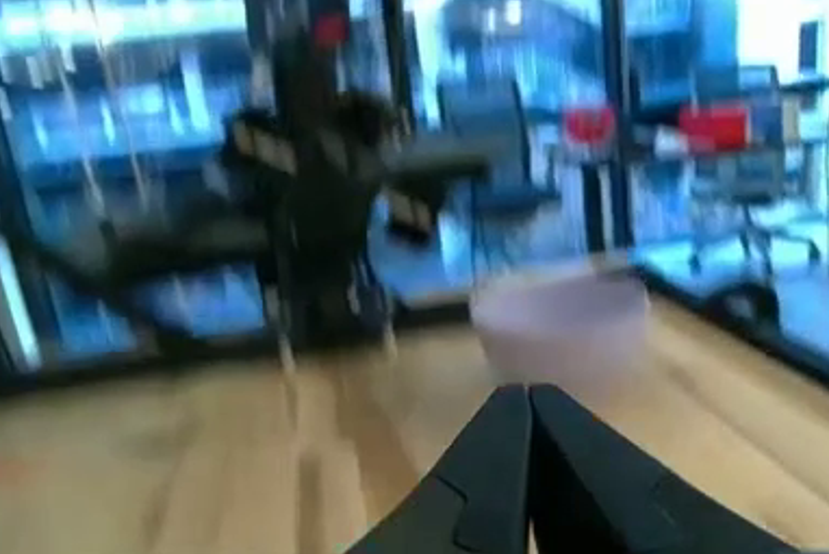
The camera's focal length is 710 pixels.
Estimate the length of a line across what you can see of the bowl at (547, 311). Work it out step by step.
Actual span: about 13.3 cm
Opposite edges: (478, 333), (645, 333)
Apparent span = 645 - 478 = 167 px
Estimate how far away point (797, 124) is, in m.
2.743
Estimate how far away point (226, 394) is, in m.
0.665
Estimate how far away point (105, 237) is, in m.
1.112
